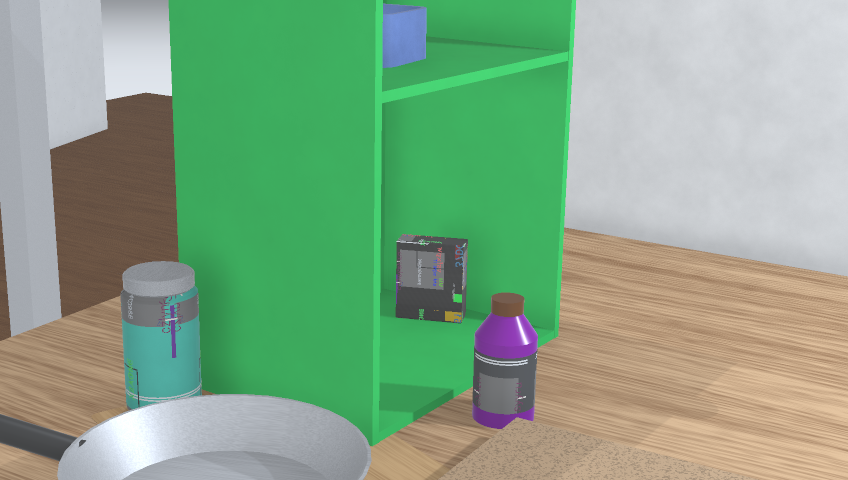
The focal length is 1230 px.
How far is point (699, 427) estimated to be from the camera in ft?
3.715

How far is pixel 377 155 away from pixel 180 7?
240mm

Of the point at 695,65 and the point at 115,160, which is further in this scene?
the point at 115,160

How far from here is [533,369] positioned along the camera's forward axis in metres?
1.119

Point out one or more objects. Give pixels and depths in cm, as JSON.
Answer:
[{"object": "bottle", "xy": [504, 364], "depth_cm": 110.3}]

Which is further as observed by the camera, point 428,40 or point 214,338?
point 428,40

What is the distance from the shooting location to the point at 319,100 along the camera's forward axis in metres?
1.027

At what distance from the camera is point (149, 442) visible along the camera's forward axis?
1.036 m

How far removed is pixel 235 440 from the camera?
1.061 m

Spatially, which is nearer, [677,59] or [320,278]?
[320,278]

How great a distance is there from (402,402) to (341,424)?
0.133 meters

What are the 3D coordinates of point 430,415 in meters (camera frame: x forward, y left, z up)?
(1.146, -0.006, -0.163)

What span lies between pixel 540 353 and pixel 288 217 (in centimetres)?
35.8

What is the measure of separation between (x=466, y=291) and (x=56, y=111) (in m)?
4.648

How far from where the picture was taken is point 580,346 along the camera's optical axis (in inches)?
52.05

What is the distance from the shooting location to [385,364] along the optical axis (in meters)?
1.237

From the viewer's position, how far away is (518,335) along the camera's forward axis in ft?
3.617

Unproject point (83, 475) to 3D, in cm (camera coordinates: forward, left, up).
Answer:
(96.4, 26.7, -18.4)
